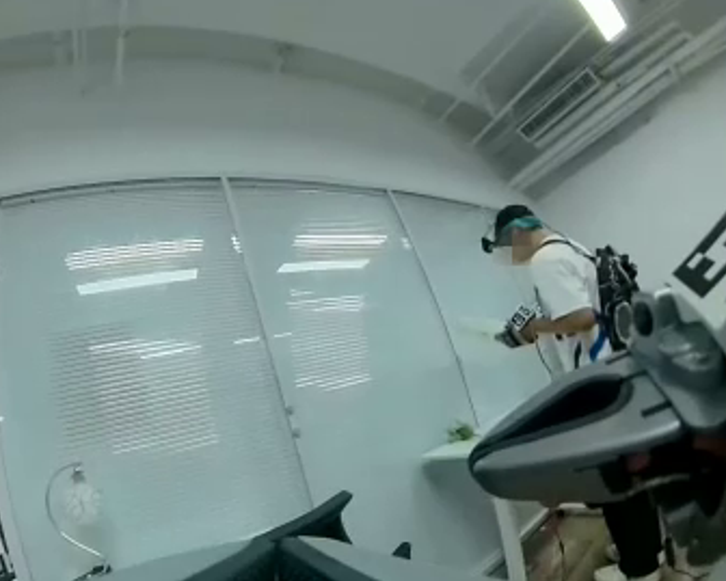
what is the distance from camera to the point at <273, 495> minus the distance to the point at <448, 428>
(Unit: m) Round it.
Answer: About -0.6 m.
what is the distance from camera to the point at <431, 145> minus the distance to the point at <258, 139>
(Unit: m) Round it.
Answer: About 1.0 m.
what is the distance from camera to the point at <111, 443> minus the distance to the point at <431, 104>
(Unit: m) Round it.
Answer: About -2.2 m.
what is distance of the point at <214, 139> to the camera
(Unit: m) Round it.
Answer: About 1.6 m.
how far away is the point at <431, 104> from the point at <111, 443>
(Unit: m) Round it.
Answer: About 3.4 m.
